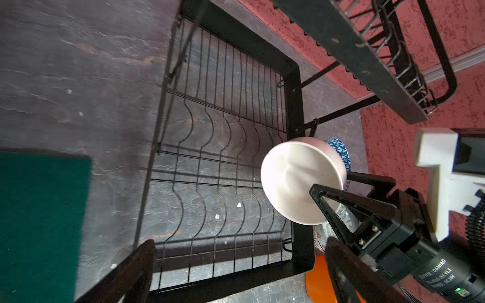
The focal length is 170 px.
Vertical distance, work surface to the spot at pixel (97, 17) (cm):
0.0
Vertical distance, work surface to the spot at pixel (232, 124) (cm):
0.0
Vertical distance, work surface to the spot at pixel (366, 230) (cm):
19.6
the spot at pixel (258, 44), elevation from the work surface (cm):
6.0
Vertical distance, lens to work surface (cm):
27.8
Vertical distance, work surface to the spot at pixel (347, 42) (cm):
24.4
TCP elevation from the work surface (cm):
19.1
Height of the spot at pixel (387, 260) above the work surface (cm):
20.8
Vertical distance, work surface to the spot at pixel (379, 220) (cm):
20.9
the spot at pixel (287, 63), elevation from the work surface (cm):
5.8
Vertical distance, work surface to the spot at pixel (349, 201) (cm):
18.7
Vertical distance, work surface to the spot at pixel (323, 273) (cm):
4.3
